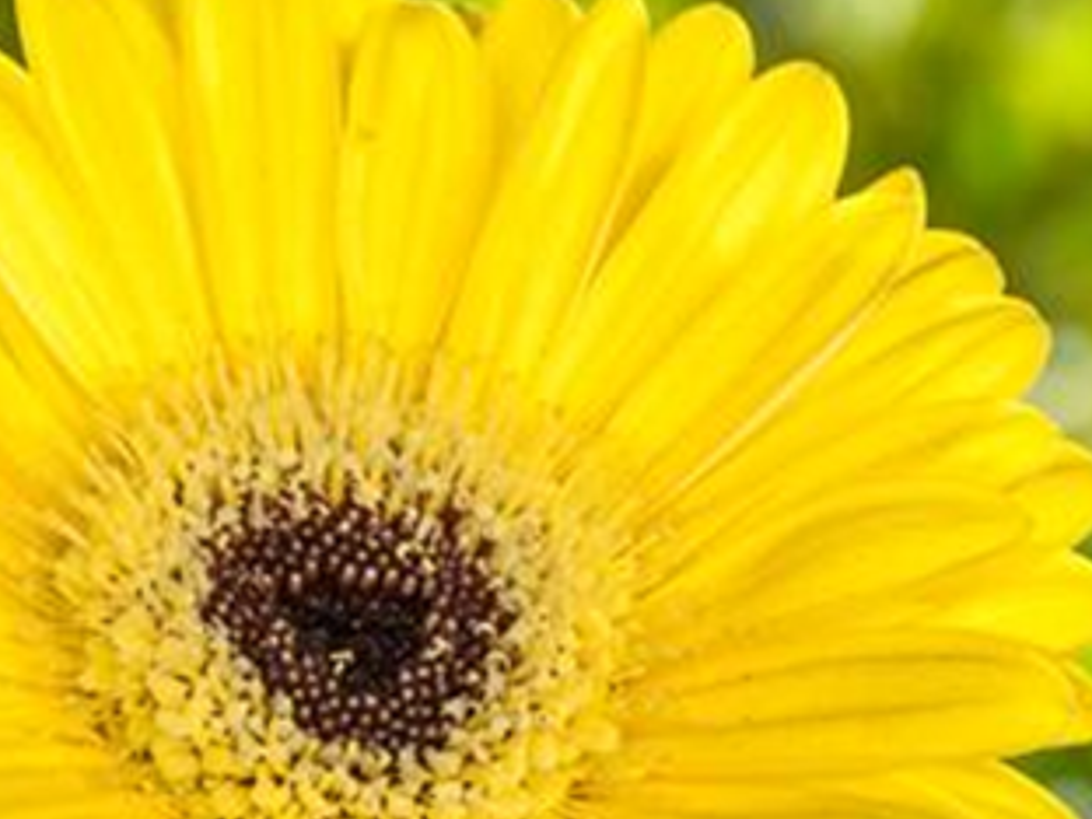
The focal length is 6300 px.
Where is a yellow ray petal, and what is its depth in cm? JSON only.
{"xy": [859, 705], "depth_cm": 37.9}
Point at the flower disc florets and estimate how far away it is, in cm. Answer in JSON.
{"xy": [341, 631], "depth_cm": 43.0}
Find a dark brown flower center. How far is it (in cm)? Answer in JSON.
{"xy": [362, 614], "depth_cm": 43.1}
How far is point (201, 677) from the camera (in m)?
0.416
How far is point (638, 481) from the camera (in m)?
0.416
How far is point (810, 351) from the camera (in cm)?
39.4
